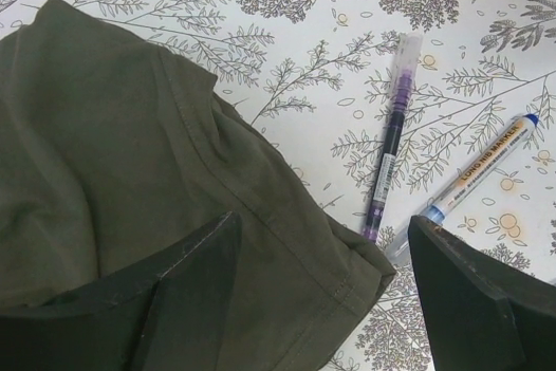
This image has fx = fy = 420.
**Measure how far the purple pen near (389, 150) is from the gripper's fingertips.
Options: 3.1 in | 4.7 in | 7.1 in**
4.7 in

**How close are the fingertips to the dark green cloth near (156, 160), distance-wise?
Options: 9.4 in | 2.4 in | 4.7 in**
4.7 in

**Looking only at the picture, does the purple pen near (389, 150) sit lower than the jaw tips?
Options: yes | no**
no

